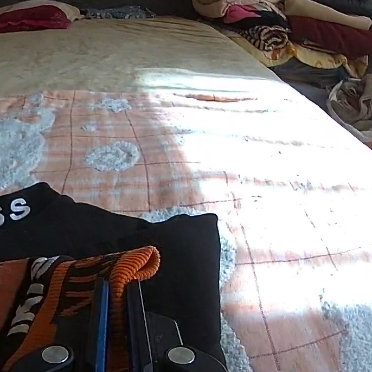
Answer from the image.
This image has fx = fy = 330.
In this image, the depth of the point at (39,122) is roughly 414 millimetres.
Straight-line distance, the point at (23,309) to the point at (149,24): 1395 millimetres.
The estimated depth of the point at (139,347) from the camera is 75 millimetres.
